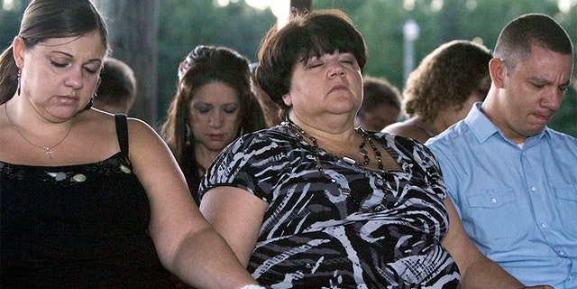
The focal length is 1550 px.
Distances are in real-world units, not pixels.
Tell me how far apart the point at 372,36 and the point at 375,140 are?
3459 centimetres

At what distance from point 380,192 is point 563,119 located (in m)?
30.3

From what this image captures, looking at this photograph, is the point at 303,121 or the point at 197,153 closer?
the point at 303,121

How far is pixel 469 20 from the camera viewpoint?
37791 mm

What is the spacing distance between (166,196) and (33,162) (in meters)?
0.40

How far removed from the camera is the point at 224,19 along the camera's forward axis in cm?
3676

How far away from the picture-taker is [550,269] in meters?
5.44

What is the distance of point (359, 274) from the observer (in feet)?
14.5

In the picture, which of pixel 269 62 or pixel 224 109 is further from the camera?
pixel 224 109

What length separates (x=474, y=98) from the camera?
7434 mm

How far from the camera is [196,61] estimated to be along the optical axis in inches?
274

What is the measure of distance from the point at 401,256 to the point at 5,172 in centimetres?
119

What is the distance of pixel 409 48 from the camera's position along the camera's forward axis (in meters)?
35.6

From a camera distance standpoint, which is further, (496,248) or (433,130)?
(433,130)

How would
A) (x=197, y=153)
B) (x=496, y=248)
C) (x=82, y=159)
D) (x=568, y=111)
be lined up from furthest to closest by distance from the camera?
(x=568, y=111), (x=197, y=153), (x=496, y=248), (x=82, y=159)

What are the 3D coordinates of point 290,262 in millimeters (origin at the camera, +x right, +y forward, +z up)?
(6, 4443, -338)

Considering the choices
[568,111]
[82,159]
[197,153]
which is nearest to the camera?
[82,159]

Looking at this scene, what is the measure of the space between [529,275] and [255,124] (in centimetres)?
184

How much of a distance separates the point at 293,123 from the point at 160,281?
33.2 inches

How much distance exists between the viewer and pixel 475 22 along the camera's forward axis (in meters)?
37.3

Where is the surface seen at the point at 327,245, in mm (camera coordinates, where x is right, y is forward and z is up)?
(113, 4449, -289)

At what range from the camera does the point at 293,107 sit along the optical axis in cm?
509

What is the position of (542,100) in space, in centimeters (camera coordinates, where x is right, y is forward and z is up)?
(94, 571, 16)
